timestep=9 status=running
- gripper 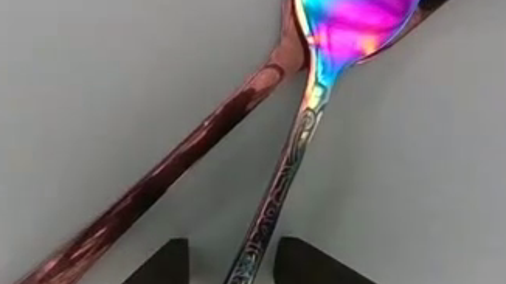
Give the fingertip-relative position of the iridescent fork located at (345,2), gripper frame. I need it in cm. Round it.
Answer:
2 cm to the right, 5 cm up and 0 cm forward to reach the iridescent fork located at (345,2).
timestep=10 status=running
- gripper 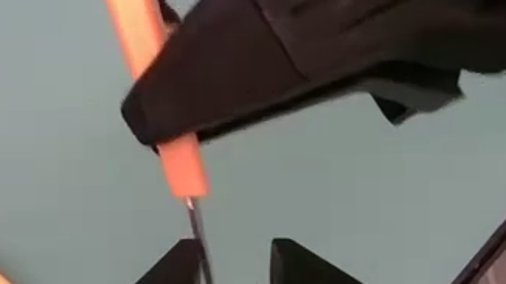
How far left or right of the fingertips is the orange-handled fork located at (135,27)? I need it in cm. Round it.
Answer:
From here, 2 cm to the left.
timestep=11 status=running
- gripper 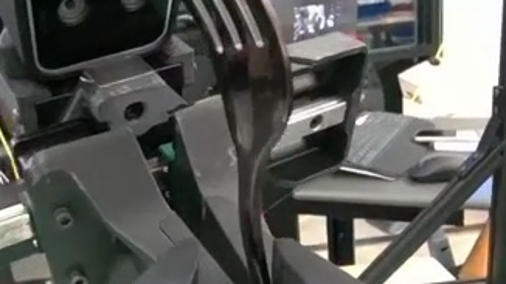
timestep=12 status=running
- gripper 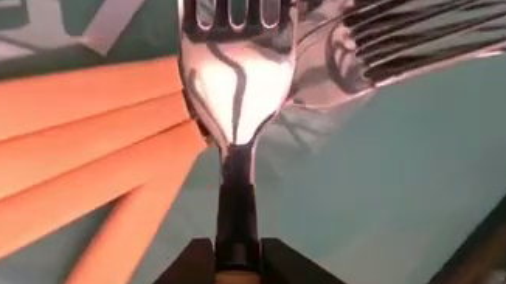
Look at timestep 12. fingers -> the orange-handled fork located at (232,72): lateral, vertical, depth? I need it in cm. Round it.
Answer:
0 cm to the left, 4 cm up and 1 cm forward from the fingertips.
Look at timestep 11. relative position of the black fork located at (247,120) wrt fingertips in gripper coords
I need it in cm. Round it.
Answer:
Travel 0 cm to the right, 3 cm up and 0 cm forward.
